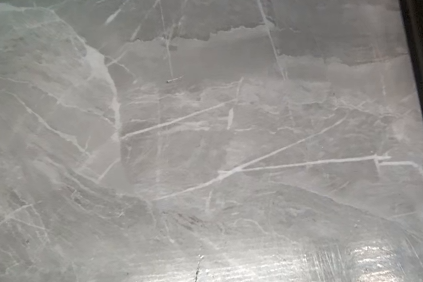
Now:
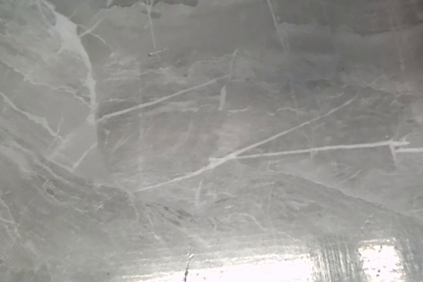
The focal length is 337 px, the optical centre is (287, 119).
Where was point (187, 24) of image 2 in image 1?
[200, 56]
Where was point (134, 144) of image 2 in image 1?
[152, 158]
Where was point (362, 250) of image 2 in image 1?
[351, 251]
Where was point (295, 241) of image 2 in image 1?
[293, 243]
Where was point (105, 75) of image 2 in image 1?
[128, 99]
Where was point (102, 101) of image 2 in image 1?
[125, 121]
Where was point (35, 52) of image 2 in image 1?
[67, 79]
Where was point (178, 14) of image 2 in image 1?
[192, 47]
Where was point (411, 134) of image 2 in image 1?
[392, 150]
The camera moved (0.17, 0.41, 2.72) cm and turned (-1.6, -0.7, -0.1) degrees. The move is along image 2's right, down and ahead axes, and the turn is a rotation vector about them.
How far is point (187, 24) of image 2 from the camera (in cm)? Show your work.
In image 1: (200, 56)
Lens distortion: small, but non-square pixels can throw off triangulation
Depth by eye ≈ 16.5 cm
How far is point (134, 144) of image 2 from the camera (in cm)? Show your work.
In image 1: (152, 158)
Lens distortion: small
Corrected for the turn = (152, 158) rotated by (1.6, 0.7, 0.1) degrees = (157, 148)
Shift in x = 157 - 134 = 23 px
Pixels from centre = 157 - 287 = -130 px
Depth = (focal length × move right - pixels from centre × move ahead) / shift = (337 × 0.17 - (-130) × 2.72) / 23 = (57.29 - (-353.6)) / 23 = 410.89 / 23 = 17.9 cm
